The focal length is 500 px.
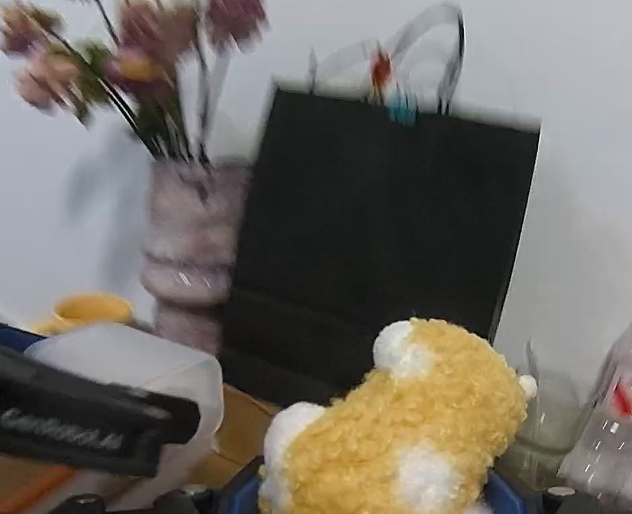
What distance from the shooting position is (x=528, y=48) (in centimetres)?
44.5

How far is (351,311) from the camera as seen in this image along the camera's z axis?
44.0cm

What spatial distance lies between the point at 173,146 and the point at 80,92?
12.9 centimetres

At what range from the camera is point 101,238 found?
0.777 m

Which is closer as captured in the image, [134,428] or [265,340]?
[134,428]

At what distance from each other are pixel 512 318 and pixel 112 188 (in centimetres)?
61.9

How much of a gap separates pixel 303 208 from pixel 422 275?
126 millimetres

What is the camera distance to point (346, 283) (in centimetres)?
44.0

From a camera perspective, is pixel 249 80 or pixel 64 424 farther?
pixel 249 80

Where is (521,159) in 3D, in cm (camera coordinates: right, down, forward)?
(15.2, -7.8, 35.3)

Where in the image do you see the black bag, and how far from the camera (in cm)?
(384, 240), 42.1 cm

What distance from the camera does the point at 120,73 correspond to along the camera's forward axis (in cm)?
41.4

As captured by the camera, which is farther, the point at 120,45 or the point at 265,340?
the point at 265,340

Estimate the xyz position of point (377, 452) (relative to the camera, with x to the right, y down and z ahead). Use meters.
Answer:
(0.013, 0.043, 0.103)

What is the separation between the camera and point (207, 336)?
56.1cm

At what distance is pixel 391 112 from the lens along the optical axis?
0.417 m

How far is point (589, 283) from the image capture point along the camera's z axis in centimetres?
44.1

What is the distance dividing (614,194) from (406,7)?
294 millimetres

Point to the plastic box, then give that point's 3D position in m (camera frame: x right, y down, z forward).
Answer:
(142,365), at (-0.072, 0.041, 0.192)
